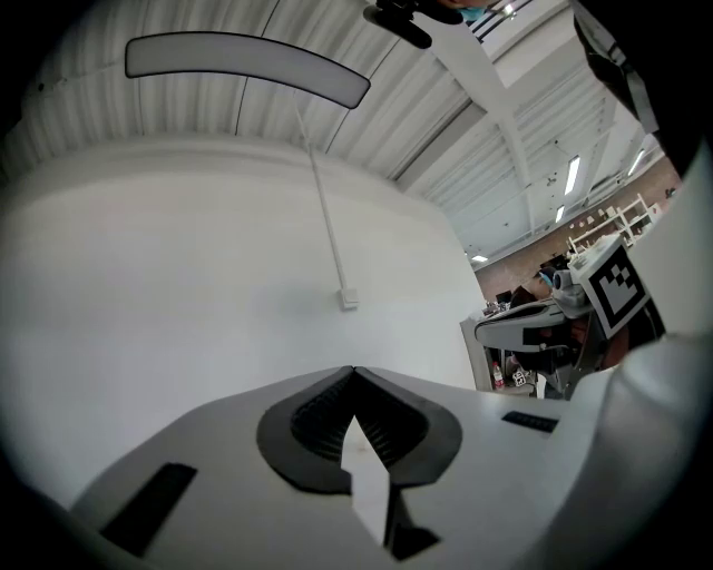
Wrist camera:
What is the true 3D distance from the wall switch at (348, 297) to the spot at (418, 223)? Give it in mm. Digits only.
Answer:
1208
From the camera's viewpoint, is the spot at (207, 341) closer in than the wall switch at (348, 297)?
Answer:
yes
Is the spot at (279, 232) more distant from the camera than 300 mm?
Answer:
yes
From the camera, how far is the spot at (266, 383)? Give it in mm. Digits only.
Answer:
457
